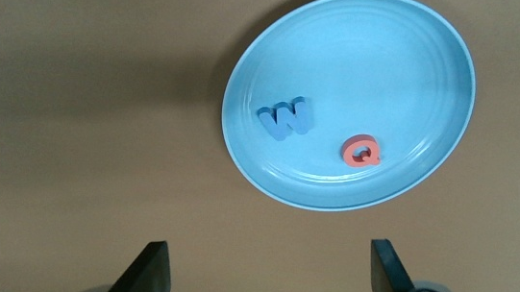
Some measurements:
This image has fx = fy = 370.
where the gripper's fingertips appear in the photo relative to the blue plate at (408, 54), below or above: below
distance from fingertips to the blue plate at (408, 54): 189 mm
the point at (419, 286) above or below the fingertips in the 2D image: below
